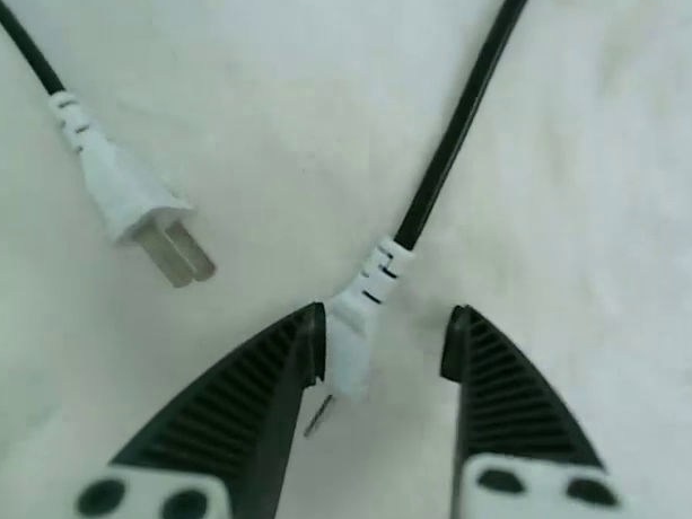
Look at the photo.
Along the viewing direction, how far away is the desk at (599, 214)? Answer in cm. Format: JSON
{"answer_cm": 11}

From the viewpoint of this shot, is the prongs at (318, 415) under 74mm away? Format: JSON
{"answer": false}

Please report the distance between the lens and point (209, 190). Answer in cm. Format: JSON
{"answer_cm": 12}

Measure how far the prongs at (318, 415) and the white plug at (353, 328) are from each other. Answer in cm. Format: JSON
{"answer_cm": 3}

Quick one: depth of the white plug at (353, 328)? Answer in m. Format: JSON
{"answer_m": 0.13}

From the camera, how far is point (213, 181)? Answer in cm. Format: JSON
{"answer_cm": 12}

